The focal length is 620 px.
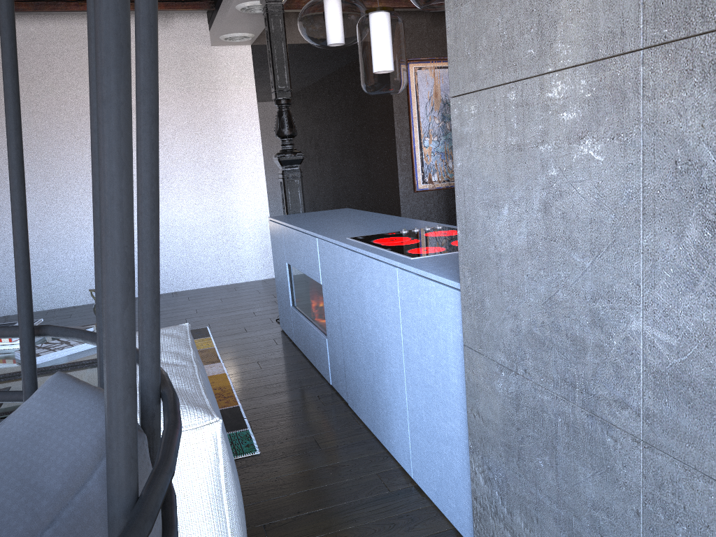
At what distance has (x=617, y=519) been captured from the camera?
3.95 feet

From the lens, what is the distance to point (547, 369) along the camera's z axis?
1.36m

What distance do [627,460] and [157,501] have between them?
3.63 ft

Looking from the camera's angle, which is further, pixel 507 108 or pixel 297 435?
pixel 297 435

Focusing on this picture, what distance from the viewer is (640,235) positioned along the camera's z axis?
104cm

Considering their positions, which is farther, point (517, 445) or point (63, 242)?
point (63, 242)

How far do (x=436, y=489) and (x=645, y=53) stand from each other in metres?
1.57

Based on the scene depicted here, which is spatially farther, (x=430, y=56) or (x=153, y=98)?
(x=430, y=56)

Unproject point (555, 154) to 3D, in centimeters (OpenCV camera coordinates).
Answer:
(39, -23, 123)

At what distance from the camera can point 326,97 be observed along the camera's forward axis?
923 cm

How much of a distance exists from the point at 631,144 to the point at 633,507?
0.66m

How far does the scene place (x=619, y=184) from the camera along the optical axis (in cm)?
107

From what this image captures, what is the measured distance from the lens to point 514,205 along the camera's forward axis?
139 centimetres

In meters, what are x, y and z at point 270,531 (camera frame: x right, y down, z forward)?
(-0.29, 0.87, 2.09)

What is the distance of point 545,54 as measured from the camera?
1.22m

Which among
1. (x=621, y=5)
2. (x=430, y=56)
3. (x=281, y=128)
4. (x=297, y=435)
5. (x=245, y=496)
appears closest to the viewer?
(x=621, y=5)

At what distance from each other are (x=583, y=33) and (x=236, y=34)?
514 centimetres

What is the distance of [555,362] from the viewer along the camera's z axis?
1326 mm

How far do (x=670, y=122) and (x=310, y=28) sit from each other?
2328mm

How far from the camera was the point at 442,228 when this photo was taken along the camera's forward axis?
293cm

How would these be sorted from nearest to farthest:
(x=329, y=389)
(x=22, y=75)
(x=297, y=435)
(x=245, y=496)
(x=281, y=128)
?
(x=245, y=496)
(x=297, y=435)
(x=329, y=389)
(x=281, y=128)
(x=22, y=75)

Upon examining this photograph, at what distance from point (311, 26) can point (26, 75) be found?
4.00 meters

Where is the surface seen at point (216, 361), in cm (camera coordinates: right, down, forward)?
(-90, 57, 396)
